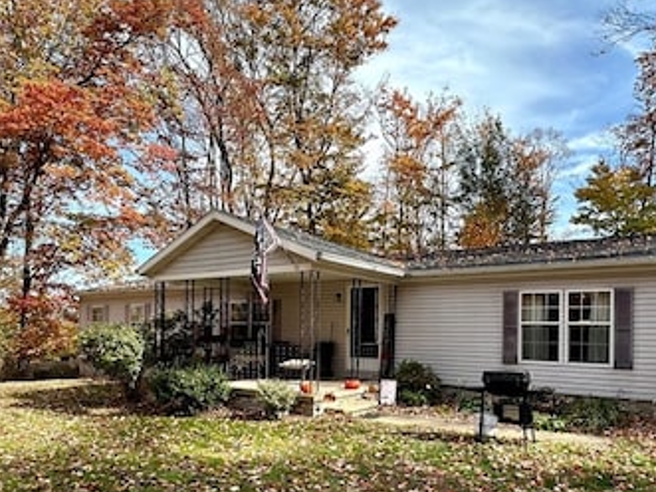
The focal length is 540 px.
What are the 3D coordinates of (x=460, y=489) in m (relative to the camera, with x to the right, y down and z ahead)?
(1.41, 2.58, 5.31)

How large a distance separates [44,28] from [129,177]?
4680mm

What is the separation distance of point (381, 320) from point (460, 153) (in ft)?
40.5

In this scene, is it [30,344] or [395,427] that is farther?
[30,344]

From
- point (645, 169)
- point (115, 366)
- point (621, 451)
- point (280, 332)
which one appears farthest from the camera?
point (645, 169)

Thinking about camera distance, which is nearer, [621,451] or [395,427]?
[621,451]

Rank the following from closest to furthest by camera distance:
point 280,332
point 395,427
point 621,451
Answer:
point 621,451 < point 395,427 < point 280,332

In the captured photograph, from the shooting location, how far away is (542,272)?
10.8m

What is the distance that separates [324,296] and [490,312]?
4.59 m

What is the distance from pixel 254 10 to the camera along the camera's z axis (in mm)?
21619

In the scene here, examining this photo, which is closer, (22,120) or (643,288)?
(643,288)

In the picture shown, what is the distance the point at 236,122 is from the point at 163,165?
3831 mm

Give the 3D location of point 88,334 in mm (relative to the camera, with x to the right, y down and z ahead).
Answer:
(-4718, 1811, 10643)

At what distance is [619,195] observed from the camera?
1913 centimetres

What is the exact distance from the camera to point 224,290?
1433cm

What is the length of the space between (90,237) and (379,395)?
449 inches

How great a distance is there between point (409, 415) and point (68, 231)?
42.5 feet

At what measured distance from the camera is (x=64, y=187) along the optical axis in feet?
57.0

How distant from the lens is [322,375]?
13728 mm

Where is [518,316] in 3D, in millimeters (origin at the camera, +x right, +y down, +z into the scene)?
(4036, 1542, 11132)

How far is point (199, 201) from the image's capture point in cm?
2225

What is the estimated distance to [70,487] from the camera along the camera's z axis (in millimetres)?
5497

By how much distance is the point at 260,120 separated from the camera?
2170 cm
